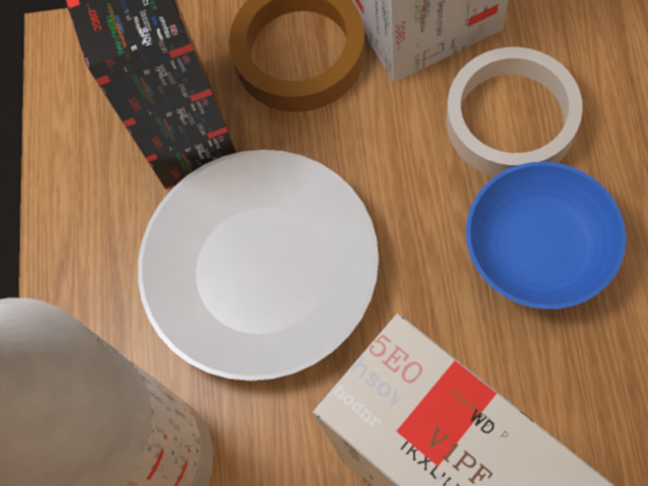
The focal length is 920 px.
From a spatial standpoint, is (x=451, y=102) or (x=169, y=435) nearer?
(x=169, y=435)

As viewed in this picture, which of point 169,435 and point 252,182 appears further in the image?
point 252,182

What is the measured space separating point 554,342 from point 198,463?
247 millimetres

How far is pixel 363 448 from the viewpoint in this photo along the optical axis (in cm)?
39.6

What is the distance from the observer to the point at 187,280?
2.118 feet

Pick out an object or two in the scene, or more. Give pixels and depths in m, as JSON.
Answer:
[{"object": "box", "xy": [153, 82], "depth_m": 0.549}, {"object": "plate", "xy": [257, 264], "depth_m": 0.648}]

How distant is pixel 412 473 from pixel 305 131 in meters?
0.350

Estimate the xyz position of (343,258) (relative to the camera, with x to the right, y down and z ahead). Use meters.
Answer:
(0.014, 0.011, 0.638)

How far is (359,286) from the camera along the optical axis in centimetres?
62.0

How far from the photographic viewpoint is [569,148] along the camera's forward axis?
0.659m

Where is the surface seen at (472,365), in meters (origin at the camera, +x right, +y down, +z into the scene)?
(0.100, 0.082, 0.614)

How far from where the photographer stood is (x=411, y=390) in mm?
402

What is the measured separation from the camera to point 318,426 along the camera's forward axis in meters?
0.610

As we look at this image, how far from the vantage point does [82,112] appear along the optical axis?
0.707m

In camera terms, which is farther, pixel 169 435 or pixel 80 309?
pixel 80 309

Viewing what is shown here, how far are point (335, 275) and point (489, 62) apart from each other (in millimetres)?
192

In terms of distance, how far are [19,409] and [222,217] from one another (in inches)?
12.57

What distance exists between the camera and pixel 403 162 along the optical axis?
0.669m
